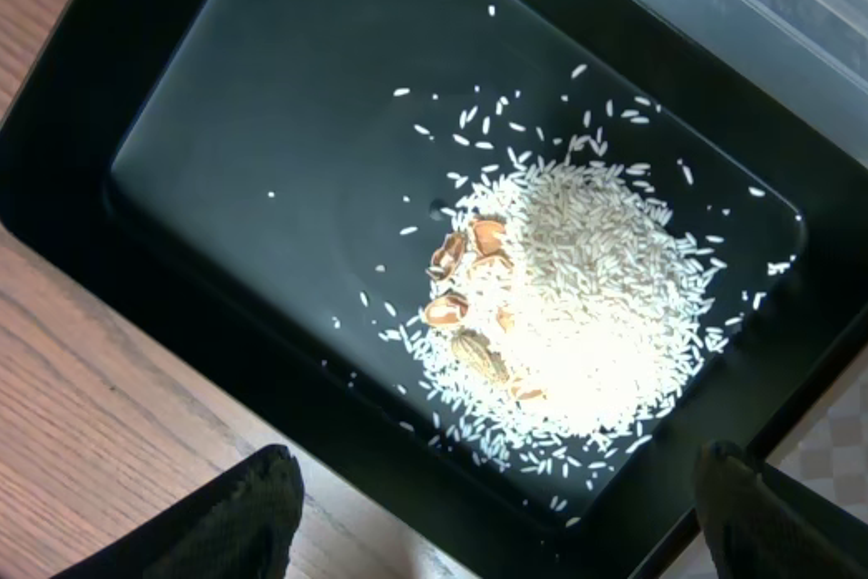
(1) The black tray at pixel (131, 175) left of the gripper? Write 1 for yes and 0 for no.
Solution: 1
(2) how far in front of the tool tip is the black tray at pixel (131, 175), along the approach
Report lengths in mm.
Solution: 150
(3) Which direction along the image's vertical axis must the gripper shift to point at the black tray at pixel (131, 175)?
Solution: up
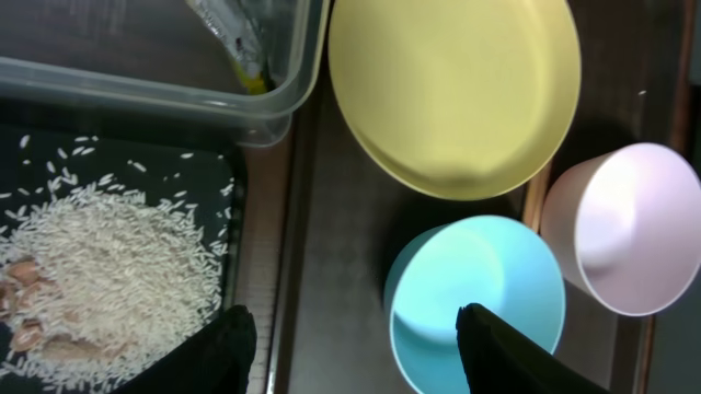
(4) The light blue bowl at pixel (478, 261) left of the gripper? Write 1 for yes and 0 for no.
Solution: 0
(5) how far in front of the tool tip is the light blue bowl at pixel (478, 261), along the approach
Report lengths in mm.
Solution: 140
